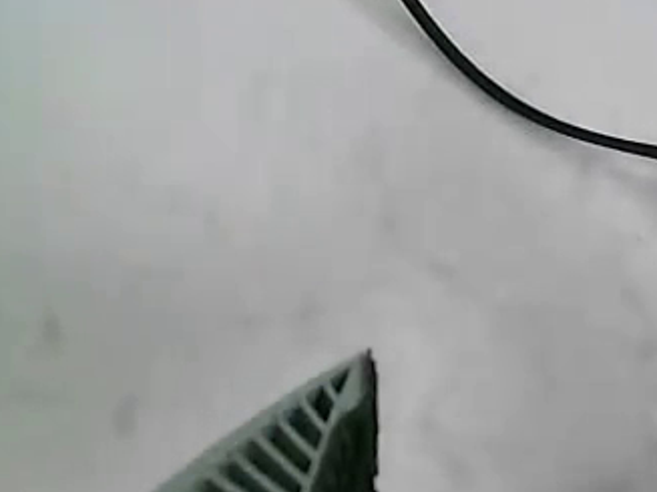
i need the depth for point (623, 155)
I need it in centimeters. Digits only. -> 24.7
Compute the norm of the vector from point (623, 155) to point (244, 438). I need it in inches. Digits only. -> 6.8
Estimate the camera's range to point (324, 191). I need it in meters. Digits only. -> 0.252
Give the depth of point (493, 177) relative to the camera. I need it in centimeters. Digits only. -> 24.9
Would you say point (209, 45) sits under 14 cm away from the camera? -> No
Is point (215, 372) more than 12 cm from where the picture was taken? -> Yes
